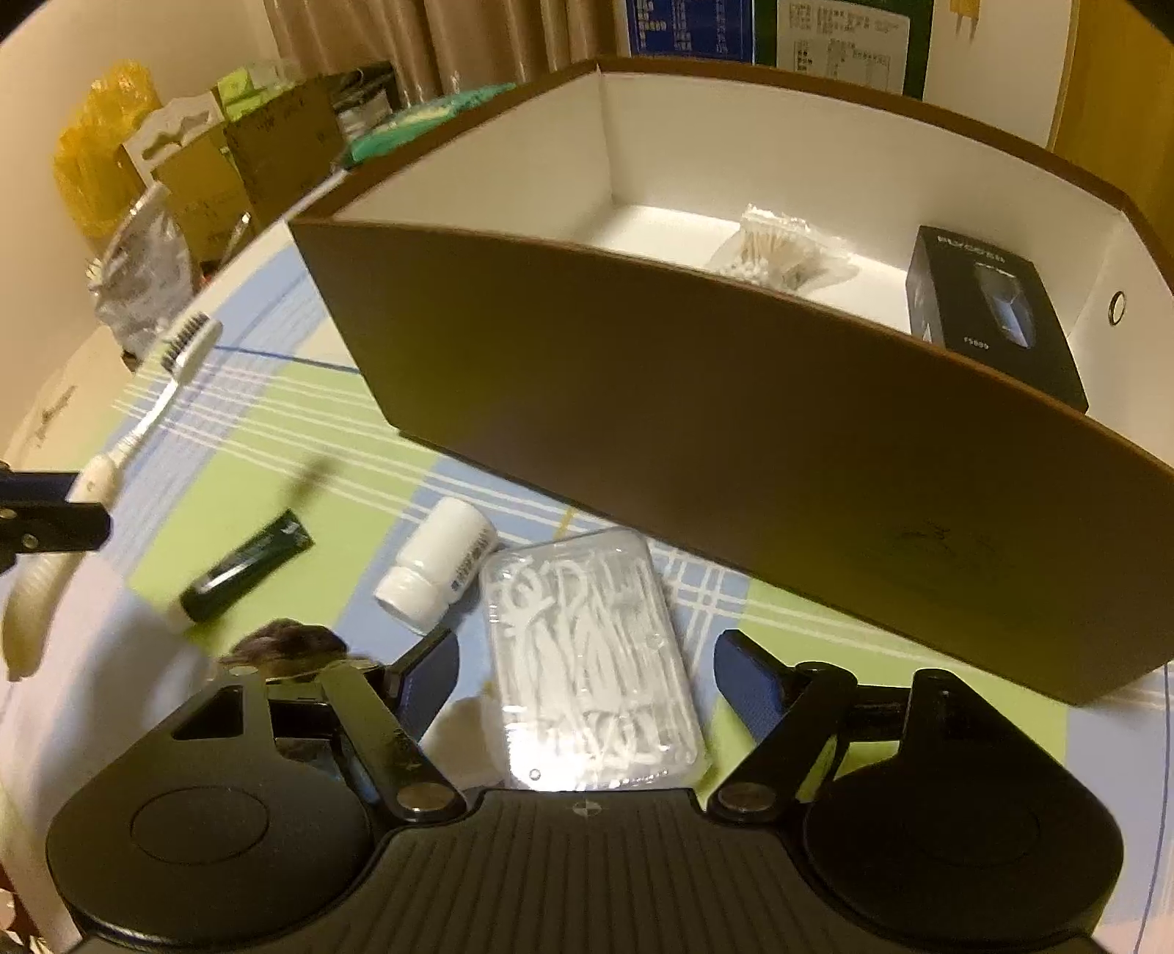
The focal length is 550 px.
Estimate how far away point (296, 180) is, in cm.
96.1
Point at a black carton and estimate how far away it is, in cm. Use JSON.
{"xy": [983, 307], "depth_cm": 20.0}
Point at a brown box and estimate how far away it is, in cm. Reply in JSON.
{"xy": [660, 411], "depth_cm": 14.6}
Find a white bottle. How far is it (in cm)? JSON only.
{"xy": [432, 565], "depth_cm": 18.7}
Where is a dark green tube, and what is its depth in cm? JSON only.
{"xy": [243, 565], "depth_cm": 21.1}
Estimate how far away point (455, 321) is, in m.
0.159
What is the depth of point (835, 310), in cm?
9.4
